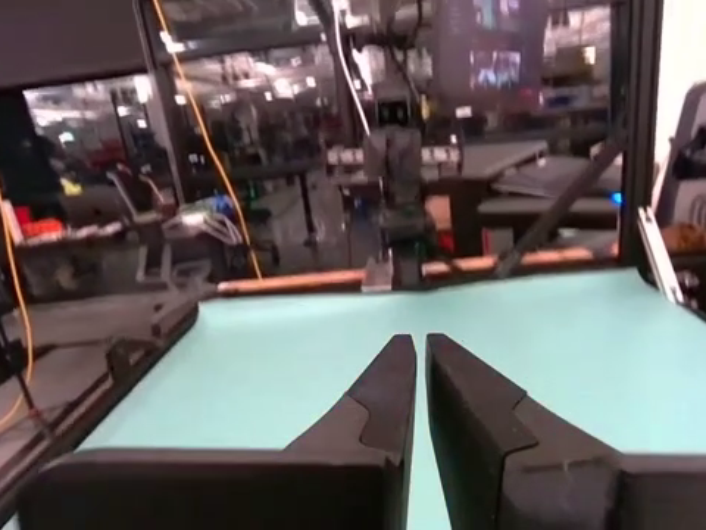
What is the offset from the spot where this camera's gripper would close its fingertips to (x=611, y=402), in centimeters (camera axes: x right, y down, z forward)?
(23.9, 11.5, 34.4)

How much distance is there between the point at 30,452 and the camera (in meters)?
1.923

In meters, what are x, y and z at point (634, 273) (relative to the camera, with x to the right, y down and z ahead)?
(0.457, 0.013, 0.750)

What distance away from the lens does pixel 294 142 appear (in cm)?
361.8

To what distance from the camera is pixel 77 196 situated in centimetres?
229.1

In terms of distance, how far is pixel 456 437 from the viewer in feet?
0.254

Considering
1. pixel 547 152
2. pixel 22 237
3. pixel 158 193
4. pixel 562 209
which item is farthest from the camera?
pixel 158 193

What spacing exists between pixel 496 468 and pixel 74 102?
4.022 meters

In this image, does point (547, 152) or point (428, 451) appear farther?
point (547, 152)

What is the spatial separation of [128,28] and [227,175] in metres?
1.126

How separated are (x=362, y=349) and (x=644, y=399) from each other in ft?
1.073

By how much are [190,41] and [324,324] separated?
3240mm

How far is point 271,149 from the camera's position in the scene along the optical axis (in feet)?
11.897

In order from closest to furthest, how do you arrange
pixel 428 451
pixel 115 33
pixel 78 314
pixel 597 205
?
pixel 428 451
pixel 597 205
pixel 115 33
pixel 78 314

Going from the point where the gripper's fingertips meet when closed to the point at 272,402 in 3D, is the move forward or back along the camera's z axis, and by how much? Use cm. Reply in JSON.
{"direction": "forward", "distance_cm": 42.9}

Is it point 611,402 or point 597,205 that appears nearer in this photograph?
point 611,402

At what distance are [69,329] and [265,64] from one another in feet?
7.433

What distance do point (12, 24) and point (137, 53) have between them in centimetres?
76.4

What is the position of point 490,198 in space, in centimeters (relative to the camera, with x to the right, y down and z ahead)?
(34.0, -16.5, 116.3)

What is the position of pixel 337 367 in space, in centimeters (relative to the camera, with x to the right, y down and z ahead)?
(-1.9, 12.8, 59.5)

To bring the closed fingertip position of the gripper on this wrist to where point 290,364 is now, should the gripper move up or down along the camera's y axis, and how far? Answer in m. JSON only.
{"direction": "down", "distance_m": 0.108}

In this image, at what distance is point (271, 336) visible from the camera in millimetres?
708

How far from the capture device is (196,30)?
129.82 inches

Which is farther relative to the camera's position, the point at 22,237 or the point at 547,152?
the point at 22,237

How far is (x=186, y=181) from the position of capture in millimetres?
3473

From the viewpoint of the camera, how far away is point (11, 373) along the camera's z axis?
2.670 meters

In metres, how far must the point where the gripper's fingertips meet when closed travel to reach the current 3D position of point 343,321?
0.616
